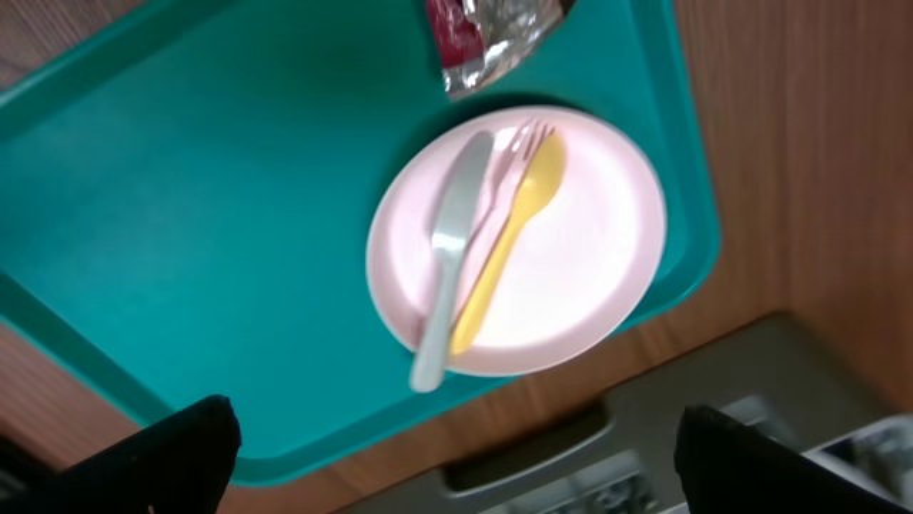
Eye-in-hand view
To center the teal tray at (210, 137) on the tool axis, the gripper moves 133mm left and 21mm up.
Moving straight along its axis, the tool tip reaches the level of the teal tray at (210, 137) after 181mm.
